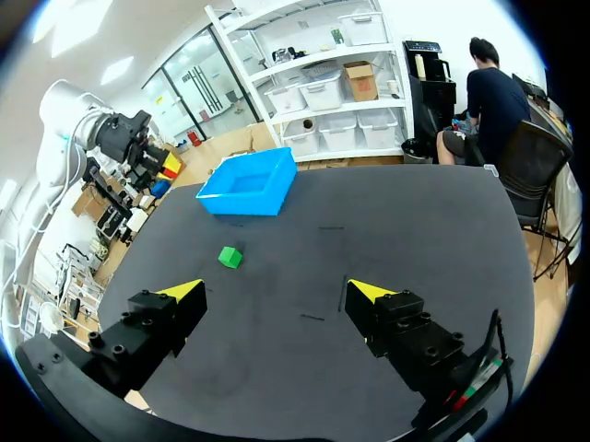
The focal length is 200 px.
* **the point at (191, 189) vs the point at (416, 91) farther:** point at (416, 91)
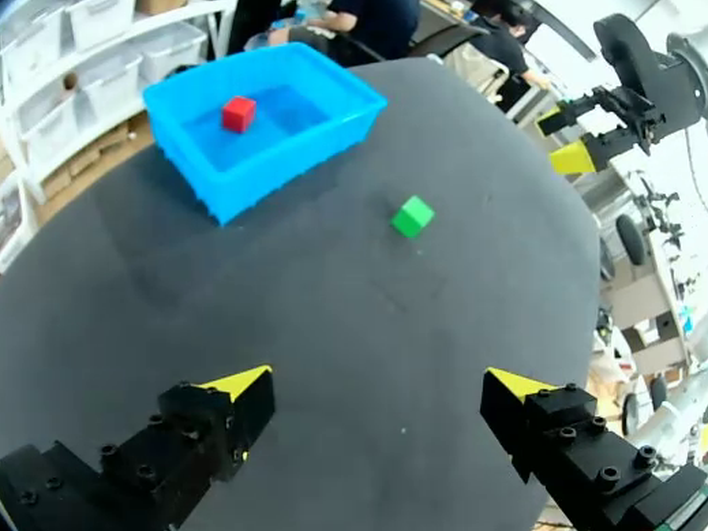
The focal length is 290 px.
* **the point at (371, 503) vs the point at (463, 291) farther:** point at (463, 291)
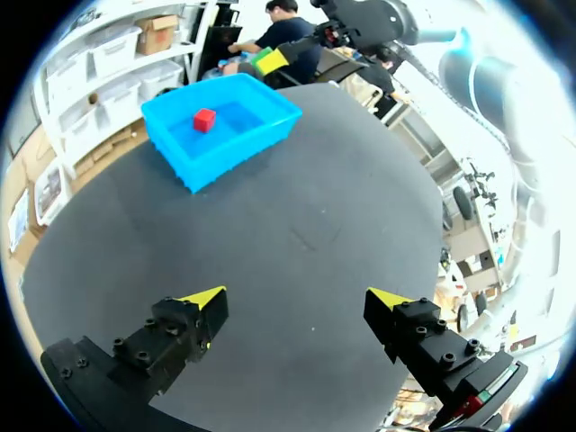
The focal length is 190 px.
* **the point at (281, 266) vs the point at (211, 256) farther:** point at (281, 266)
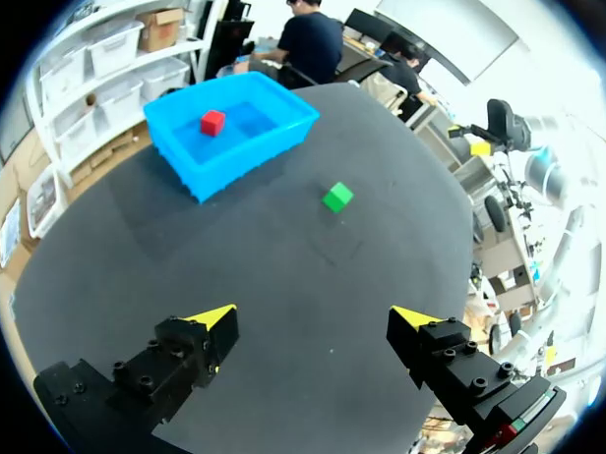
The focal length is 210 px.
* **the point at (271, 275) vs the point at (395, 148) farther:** point at (395, 148)
